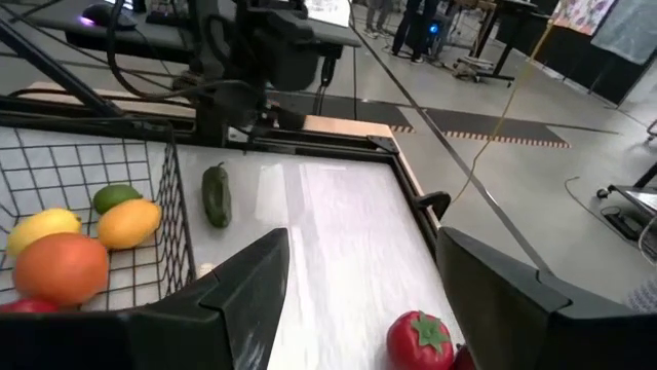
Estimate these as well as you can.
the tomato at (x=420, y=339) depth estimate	336 millimetres.
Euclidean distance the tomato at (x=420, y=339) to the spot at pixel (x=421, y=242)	219 millimetres.
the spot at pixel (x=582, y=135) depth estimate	3504 millimetres.
